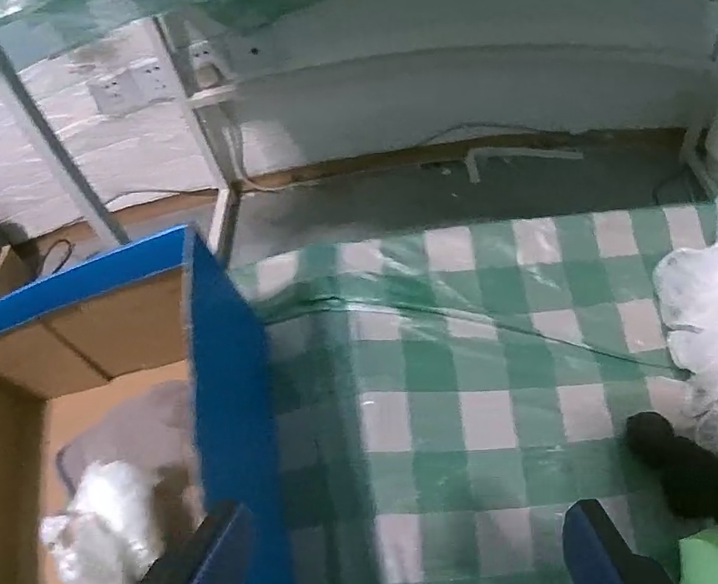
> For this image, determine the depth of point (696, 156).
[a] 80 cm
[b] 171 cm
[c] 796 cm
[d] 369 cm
a
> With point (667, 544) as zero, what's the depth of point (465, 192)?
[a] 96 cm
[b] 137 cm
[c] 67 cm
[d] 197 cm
c
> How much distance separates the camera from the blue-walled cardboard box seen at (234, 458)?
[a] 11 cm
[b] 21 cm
b
